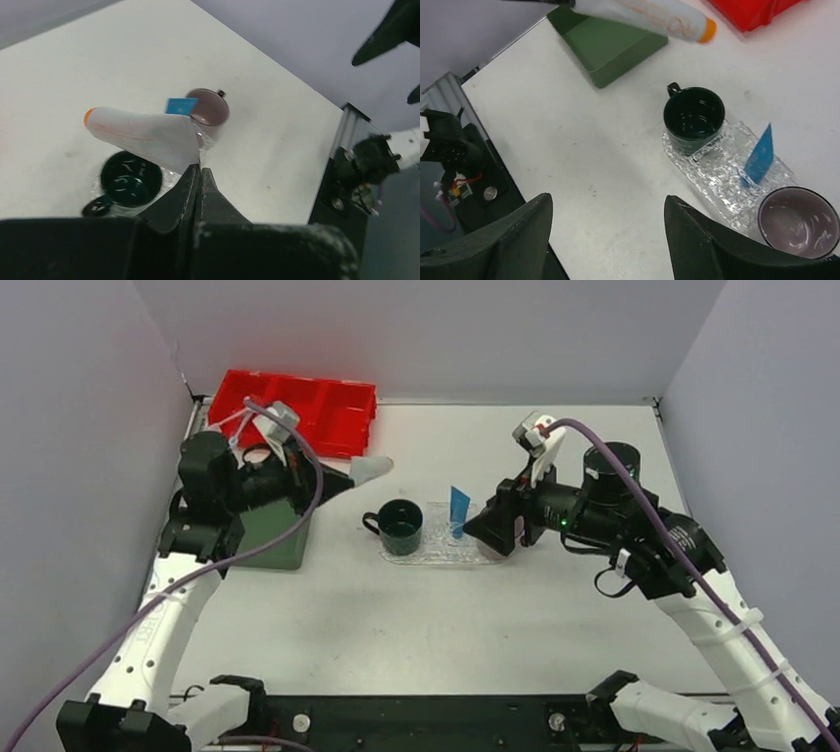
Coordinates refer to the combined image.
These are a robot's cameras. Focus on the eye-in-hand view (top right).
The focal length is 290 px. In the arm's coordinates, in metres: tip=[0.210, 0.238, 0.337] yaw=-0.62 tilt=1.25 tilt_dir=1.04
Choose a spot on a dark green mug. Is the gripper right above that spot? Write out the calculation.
Dark green mug: pixel (694, 115)
Spot straight below the gripper: (666, 251)
Offset right in the image ≈ 0.064 m
Offset up in the image ≈ 0.223 m
Image right, in the arm's axes = (cos(yaw), sin(yaw)) = (cos(-0.62), sin(-0.62)) = (0.814, -0.581)
Image up, in the arm's axes = (-sin(yaw), cos(yaw)) = (0.581, 0.814)
Move = offset right × image right + offset up × image up = 0.064 × (0.814, -0.581) + 0.223 × (0.581, 0.814) = (0.182, 0.144) m
New position = tip + move = (0.210, 0.238) + (0.182, 0.144) = (0.392, 0.382) m
Length of the move = √(0.182² + 0.144²) = 0.232 m
Lined up (within 0.02 m)? 0.232 ≥ 0.02, so no
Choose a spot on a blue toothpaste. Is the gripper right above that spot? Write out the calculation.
Blue toothpaste: pixel (760, 155)
Spot straight below the gripper: (666, 251)
Offset right in the image ≈ 0.129 m
Offset up in the image ≈ 0.097 m
Image right, in the arm's axes = (cos(yaw), sin(yaw)) = (cos(-0.62), sin(-0.62)) = (0.814, -0.581)
Image up, in the arm's axes = (-sin(yaw), cos(yaw)) = (0.581, 0.814)
Move = offset right × image right + offset up × image up = 0.129 × (0.814, -0.581) + 0.097 × (0.581, 0.814) = (0.161, 0.004) m
New position = tip + move = (0.210, 0.238) + (0.161, 0.004) = (0.371, 0.242) m
Length of the move = √(0.161² + 0.004²) = 0.161 m
Lined up (within 0.02 m)? 0.161 ≥ 0.02, so no
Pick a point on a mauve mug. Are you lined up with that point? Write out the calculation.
Mauve mug: pixel (798, 221)
Spot straight below the gripper: (666, 251)
Offset right in the image ≈ 0.191 m
Offset up in the image ≈ 0.036 m
Image right, in the arm's axes = (cos(yaw), sin(yaw)) = (cos(-0.62), sin(-0.62)) = (0.814, -0.581)
Image up, in the arm's axes = (-sin(yaw), cos(yaw)) = (0.581, 0.814)
Move = offset right × image right + offset up × image up = 0.191 × (0.814, -0.581) + 0.036 × (0.581, 0.814) = (0.176, -0.082) m
New position = tip + move = (0.210, 0.238) + (0.176, -0.082) = (0.386, 0.156) m
Length of the move = √(0.176² + (-0.082)²) = 0.194 m
Lined up (within 0.02 m)? 0.194 ≥ 0.02, so no
